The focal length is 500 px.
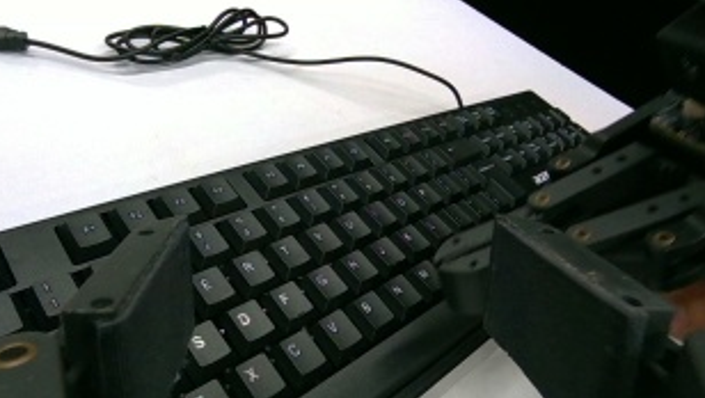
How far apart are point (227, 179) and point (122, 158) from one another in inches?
2.33

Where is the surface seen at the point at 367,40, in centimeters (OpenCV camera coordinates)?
(1.2, -14.0, 44.7)

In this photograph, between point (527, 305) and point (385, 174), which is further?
point (385, 174)

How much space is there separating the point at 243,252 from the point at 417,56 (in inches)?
12.43

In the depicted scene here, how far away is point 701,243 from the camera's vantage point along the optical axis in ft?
0.53

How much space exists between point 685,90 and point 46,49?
30.9 cm

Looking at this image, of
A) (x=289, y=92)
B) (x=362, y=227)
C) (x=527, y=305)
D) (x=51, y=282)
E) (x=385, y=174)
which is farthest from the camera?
(x=289, y=92)

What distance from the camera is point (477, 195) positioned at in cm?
28.5

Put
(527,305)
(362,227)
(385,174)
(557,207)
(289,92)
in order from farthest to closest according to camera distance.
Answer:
(289,92) > (385,174) > (362,227) > (557,207) > (527,305)

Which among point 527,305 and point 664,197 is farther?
point 664,197

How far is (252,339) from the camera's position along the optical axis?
168mm

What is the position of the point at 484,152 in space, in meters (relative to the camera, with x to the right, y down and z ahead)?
(0.083, -0.030, 0.330)

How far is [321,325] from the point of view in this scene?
184 mm

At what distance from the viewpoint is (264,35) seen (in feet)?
1.17

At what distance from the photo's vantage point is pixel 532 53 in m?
0.58

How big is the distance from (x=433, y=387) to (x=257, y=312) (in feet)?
0.27

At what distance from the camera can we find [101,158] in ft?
0.76

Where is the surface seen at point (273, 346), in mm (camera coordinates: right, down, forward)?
(-28, 52, 173)

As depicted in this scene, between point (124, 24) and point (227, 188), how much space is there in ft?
0.62

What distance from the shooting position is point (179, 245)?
3.52 inches

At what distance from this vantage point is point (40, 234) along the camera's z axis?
6.59 inches

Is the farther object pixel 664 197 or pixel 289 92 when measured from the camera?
pixel 289 92

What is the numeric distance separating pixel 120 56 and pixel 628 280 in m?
0.29
